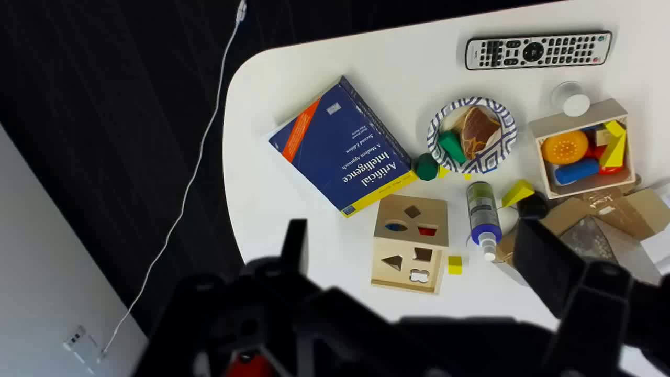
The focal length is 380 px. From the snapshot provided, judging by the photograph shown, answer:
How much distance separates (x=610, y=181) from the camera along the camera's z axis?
0.66 metres

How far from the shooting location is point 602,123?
24.53 inches

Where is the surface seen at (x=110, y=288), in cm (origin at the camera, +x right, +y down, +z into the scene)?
(-139.4, 60.5, 235.0)

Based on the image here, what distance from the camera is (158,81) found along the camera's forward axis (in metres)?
1.57

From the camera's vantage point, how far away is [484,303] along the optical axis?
95.3 cm

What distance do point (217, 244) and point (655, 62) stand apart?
1915 millimetres

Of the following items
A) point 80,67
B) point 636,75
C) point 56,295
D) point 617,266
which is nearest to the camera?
point 617,266

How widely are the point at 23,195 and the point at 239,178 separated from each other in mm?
1635

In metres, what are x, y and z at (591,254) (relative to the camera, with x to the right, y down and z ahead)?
(0.455, 0.117, 0.693)

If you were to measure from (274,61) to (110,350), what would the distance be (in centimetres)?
241.3

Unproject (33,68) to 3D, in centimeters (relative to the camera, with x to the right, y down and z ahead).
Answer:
(-131.3, -52.0, 165.3)

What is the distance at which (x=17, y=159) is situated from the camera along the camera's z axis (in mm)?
1850

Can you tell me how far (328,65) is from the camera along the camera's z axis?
690mm

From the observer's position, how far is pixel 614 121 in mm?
601

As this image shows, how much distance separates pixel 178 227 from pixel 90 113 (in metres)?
0.68

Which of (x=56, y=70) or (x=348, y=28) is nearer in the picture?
(x=348, y=28)

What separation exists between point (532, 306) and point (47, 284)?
223.2 centimetres

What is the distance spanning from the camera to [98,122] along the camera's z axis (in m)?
1.75

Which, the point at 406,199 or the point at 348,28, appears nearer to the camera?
the point at 406,199

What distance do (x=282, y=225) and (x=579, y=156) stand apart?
0.63 meters

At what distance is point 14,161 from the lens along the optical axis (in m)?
1.83

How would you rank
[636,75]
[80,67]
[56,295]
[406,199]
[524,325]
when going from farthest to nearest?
[56,295], [80,67], [406,199], [636,75], [524,325]

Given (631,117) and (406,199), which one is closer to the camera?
(631,117)
